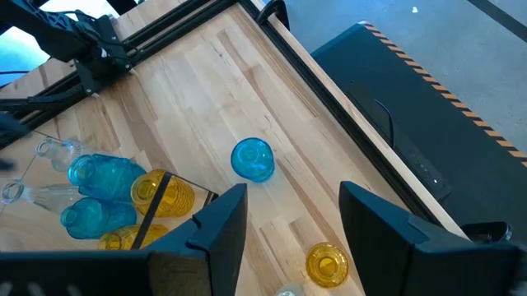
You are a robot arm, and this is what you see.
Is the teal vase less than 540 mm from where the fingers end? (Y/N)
Y
